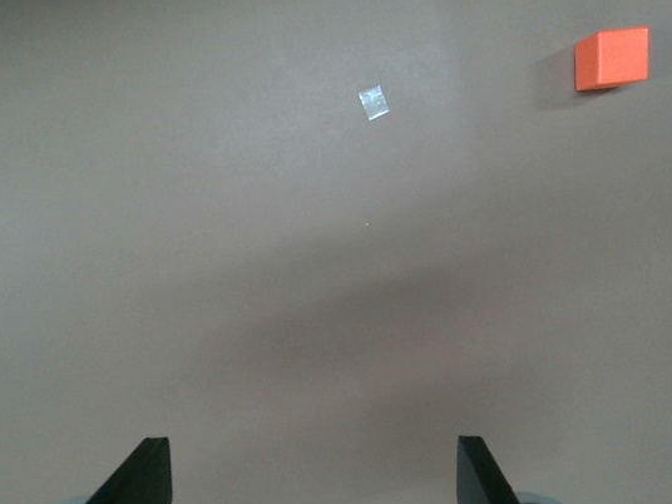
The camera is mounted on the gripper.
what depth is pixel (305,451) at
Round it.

approximately 61 cm

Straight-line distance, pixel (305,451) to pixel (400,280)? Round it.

approximately 25 cm

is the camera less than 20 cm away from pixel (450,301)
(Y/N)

N

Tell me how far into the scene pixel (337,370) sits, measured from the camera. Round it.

approximately 59 cm

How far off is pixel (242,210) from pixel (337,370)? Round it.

approximately 22 cm

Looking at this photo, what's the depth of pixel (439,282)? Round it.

approximately 56 cm

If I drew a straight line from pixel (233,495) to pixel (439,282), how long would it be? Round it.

approximately 38 cm

